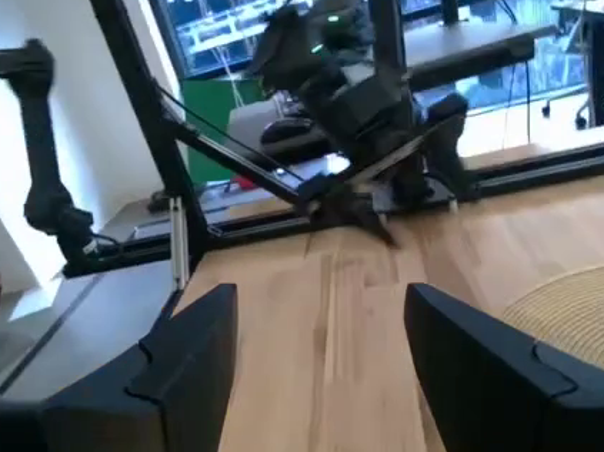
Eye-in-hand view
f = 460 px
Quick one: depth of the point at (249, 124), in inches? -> 50.9 inches
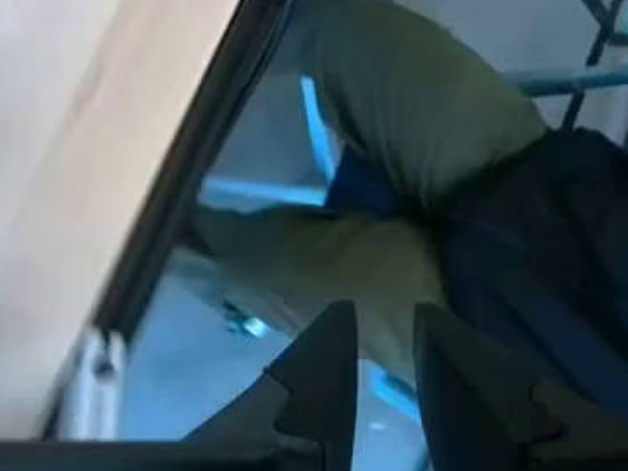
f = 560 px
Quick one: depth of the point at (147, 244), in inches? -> 12.7 inches
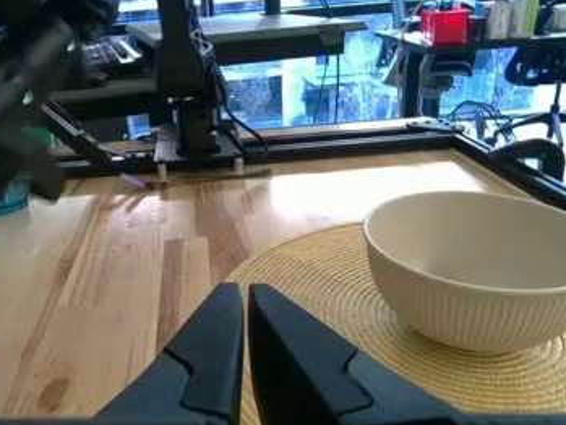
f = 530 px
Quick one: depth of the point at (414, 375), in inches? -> 13.7 inches
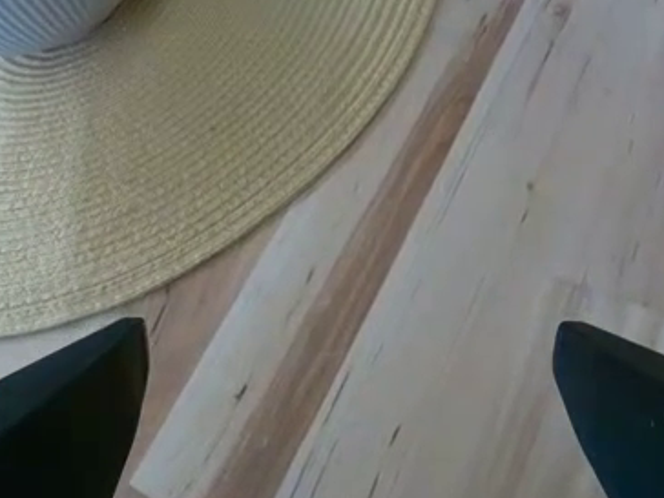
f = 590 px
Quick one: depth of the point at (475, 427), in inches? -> 7.1 inches
